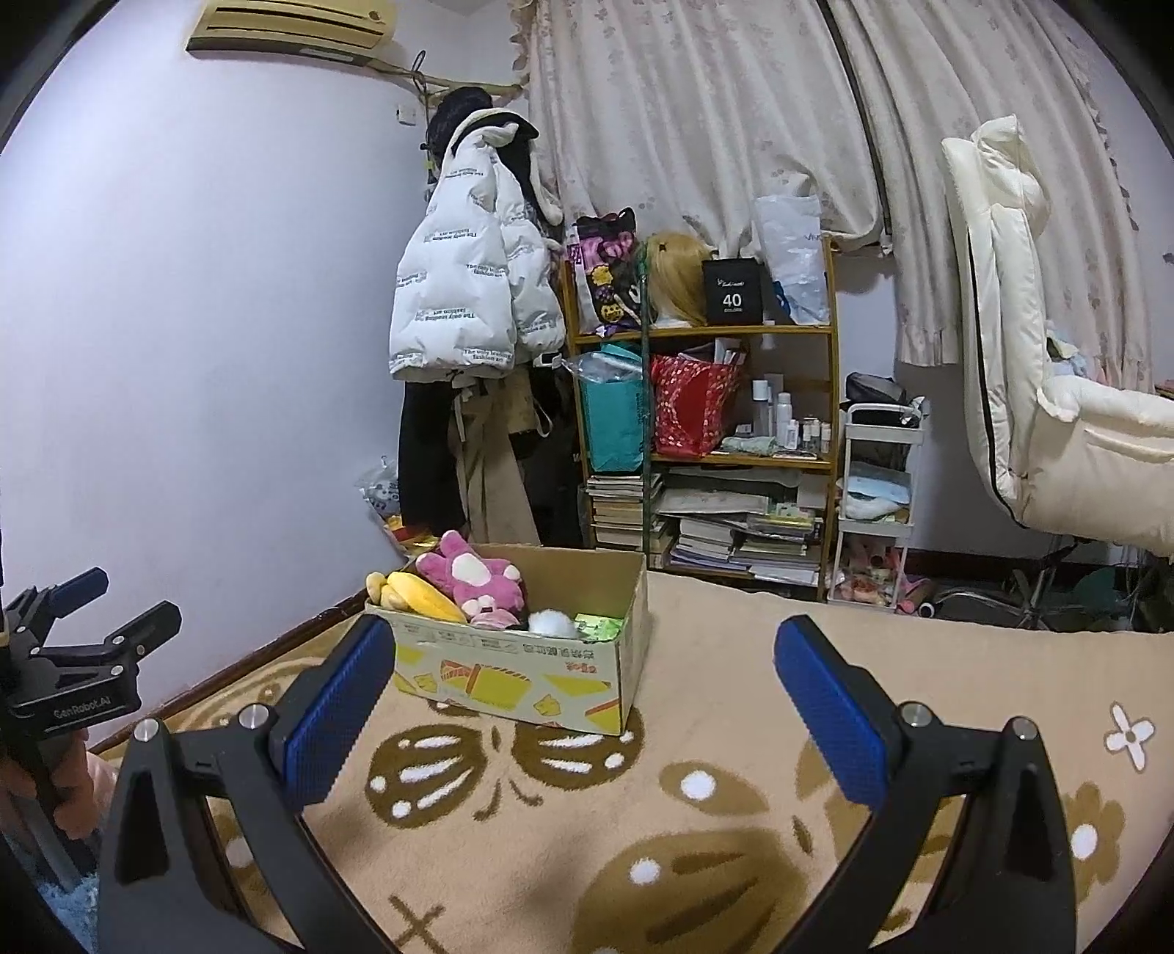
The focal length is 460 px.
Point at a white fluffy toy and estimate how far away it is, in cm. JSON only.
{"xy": [552, 622], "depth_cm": 35.5}
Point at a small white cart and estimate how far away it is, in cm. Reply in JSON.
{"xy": [877, 507], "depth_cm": 90.7}
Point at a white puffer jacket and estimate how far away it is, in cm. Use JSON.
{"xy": [470, 294], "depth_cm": 92.8}
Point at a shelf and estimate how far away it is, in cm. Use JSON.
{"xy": [740, 459], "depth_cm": 108.4}
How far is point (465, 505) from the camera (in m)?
1.290
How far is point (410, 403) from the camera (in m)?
1.174
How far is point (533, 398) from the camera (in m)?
1.313
